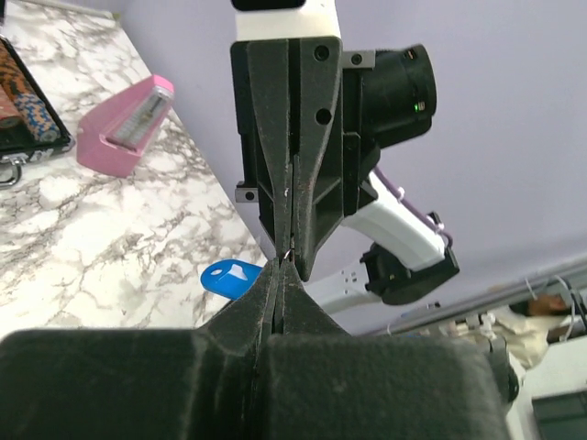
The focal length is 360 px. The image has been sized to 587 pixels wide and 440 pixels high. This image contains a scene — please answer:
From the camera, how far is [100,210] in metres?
0.620

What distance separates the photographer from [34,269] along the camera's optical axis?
19.58 inches

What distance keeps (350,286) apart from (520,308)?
1.280m

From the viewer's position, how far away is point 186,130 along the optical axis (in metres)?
0.956

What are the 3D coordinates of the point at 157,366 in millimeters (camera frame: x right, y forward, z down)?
(-12, 31, 12)

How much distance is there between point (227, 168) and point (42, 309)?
1.836 feet

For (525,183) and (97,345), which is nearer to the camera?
(97,345)

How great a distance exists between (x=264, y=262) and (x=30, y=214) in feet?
1.739

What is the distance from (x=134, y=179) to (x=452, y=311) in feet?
2.479

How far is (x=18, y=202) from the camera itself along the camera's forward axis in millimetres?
519

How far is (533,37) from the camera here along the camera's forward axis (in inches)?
25.30

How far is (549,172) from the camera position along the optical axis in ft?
2.298

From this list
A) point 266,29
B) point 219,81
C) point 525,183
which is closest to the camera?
point 266,29

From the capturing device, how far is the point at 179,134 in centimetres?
88.2

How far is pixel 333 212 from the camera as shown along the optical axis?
21.5cm

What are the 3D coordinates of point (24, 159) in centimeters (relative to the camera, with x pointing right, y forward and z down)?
(-39.9, 52.2, -9.6)

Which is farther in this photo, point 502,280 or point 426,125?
point 502,280
